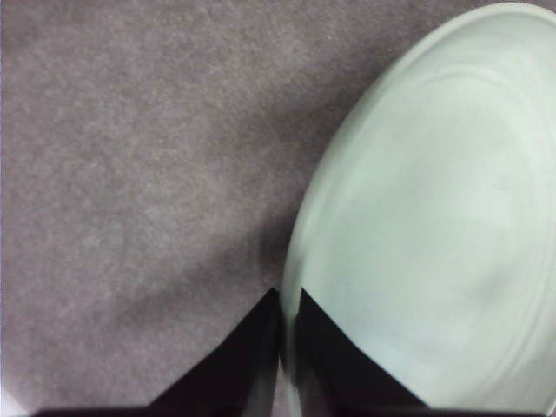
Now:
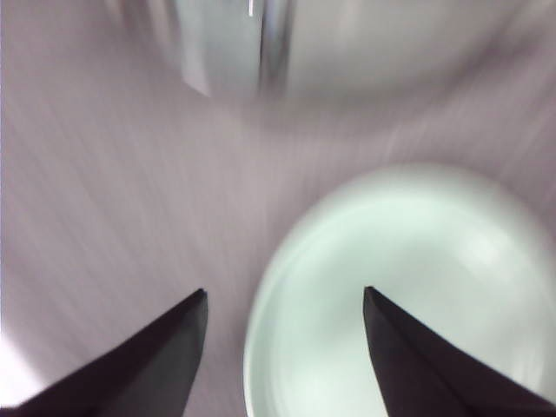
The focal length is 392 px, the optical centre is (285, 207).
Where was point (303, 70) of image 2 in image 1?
out of view
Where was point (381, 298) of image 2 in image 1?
on the gripper
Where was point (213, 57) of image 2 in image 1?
out of view
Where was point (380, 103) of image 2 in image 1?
out of view
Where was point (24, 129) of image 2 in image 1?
out of view
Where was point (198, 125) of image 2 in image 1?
out of view
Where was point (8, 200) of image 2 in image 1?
out of view
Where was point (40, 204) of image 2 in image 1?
out of view
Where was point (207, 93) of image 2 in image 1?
out of view
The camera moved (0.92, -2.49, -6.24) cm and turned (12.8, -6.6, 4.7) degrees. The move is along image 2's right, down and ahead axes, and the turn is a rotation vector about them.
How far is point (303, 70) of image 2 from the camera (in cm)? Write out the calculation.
In image 1: out of view, so can't triangulate
Estimated depth: about 21.5 cm
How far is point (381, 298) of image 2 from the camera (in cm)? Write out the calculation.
In image 1: it moves with the camera, so can't triangulate
Estimated depth: about 11.8 cm
